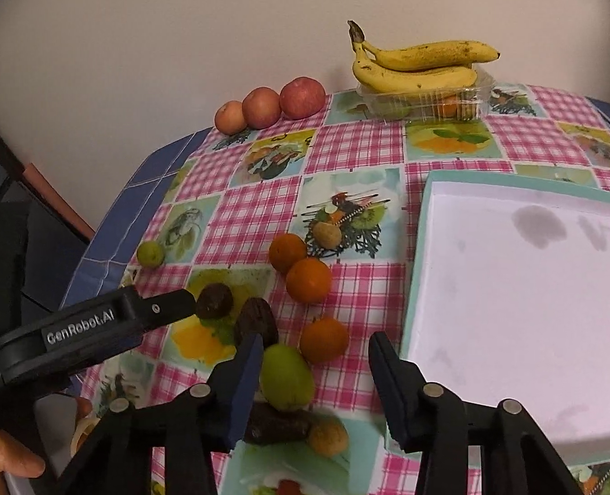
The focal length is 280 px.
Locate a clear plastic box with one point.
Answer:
(427, 101)

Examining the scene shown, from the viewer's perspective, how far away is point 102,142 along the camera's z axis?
69.7cm

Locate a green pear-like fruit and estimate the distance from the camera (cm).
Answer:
[286, 376], 17.0 cm

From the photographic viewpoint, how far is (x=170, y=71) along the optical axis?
48.7 centimetres

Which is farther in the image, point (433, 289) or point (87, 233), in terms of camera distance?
point (87, 233)

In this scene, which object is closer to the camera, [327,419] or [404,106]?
[327,419]

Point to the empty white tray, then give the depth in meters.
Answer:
(536, 313), 0.150 meters

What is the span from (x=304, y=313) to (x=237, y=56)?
19.97 inches

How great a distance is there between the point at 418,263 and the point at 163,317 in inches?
6.88

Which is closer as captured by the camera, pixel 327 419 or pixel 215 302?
pixel 327 419

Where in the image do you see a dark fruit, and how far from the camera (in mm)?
[276,424], 160 mm

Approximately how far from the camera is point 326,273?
22.0 cm

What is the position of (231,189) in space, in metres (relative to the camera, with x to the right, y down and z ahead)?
(-0.104, -0.083, 0.380)

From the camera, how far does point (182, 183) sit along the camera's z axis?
46.3 cm

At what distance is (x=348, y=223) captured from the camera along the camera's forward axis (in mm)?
271

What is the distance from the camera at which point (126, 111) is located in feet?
1.94

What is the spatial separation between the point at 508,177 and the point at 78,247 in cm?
170.3

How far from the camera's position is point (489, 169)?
0.765 feet

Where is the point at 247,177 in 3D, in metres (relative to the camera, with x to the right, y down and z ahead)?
(-0.081, -0.100, 0.380)

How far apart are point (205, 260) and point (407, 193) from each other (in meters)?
0.24

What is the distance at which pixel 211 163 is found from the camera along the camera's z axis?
0.46m
